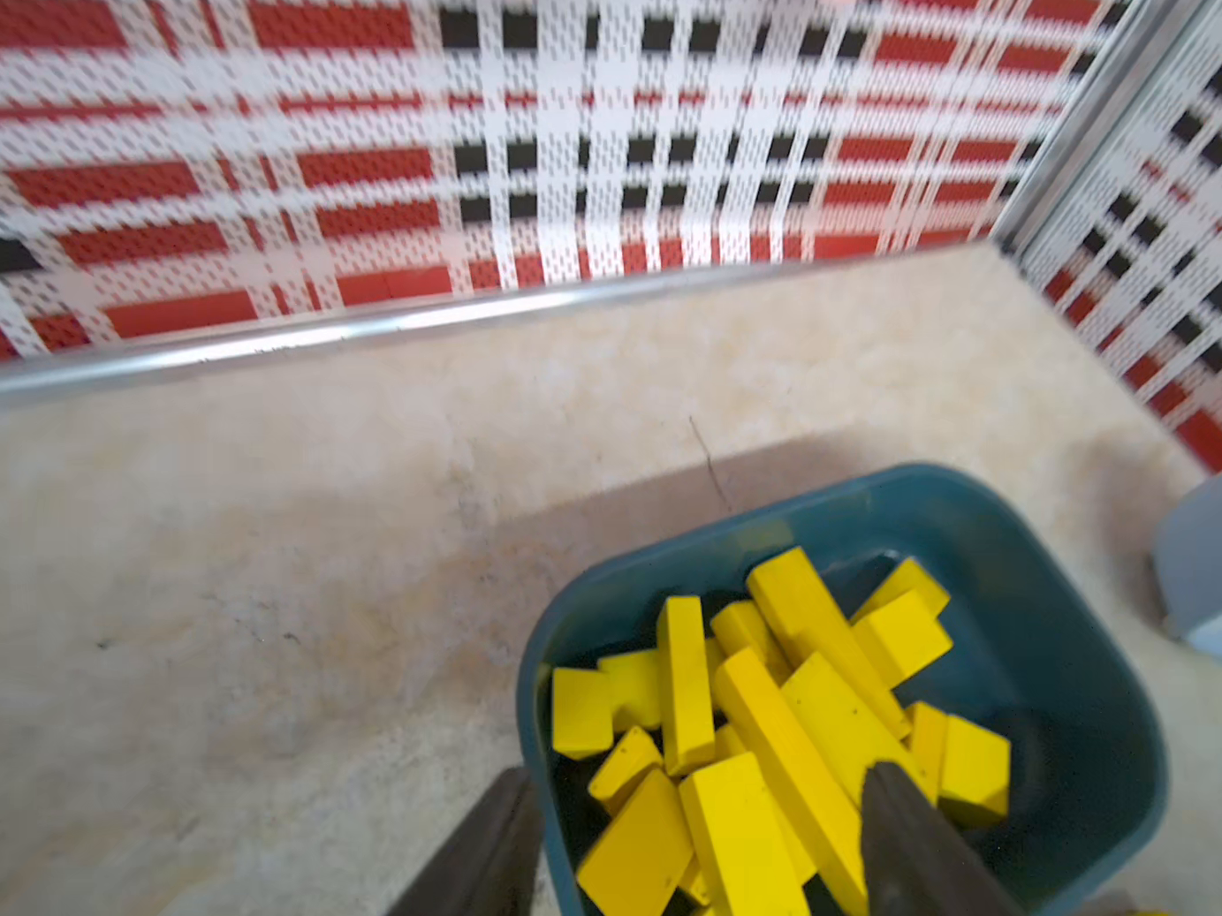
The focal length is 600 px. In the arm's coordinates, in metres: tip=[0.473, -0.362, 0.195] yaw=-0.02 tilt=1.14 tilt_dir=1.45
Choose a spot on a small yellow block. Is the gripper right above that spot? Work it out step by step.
Small yellow block: pixel (631, 870)
Where the gripper would land: (617, 876)
Gap right in the picture ≈ 0.005 m
Gap up in the picture ≈ 0.001 m
Picture right, in the arm's axes = (cos(yaw), sin(yaw)) = (cos(-0.02), sin(-0.02)) = (1.000, -0.020)
Picture up, in the arm's axes = (-sin(yaw), cos(yaw)) = (0.020, 1.000)
Move = gap right · picture right + gap up · picture up = 0.005 · (1.000, -0.020) + 0.001 · (0.020, 1.000) = (0.005, 0.001) m
Target = tip + move = (0.473, -0.362) + (0.005, 0.001) = (0.478, -0.361) m
Length of the move = √(0.005² + 0.001²) = 0.005 m
Lined up (within 0.02 m)? 0.005 < 0.02, so yes
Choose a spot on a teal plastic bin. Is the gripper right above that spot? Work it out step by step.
Teal plastic bin: pixel (1032, 675)
Where the gripper would land: (617, 876)
Gap right in the picture ≈ 0.203 m
Gap up in the picture ≈ 0.084 m
Picture right, in the arm's axes = (cos(yaw), sin(yaw)) = (cos(-0.02), sin(-0.02)) = (1.000, -0.020)
Picture up, in the arm's axes = (-sin(yaw), cos(yaw)) = (0.020, 1.000)
Move = gap right · picture right + gap up · picture up = 0.203 · (1.000, -0.020) + 0.084 · (0.020, 1.000) = (0.205, 0.080) m
Target = tip + move = (0.473, -0.362) + (0.205, 0.080) = (0.678, -0.282) m
Length of the move = √(0.205² + 0.080²) = 0.220 m
Lined up (within 0.02 m)? 0.220 ≥ 0.02, so no
